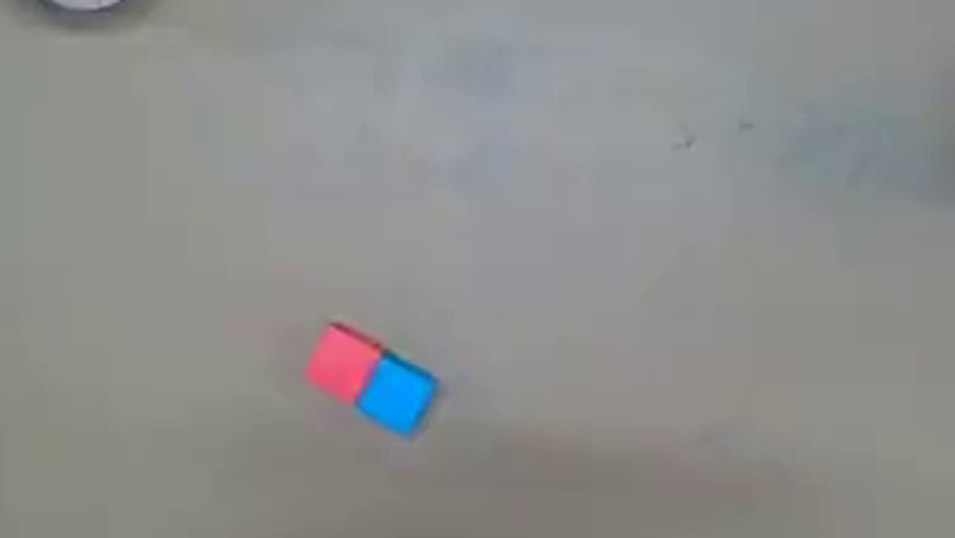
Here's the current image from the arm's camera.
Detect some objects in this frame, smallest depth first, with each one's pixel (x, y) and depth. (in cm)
1. blue cube: [397, 395], 56.4 cm
2. red cube: [344, 359], 56.6 cm

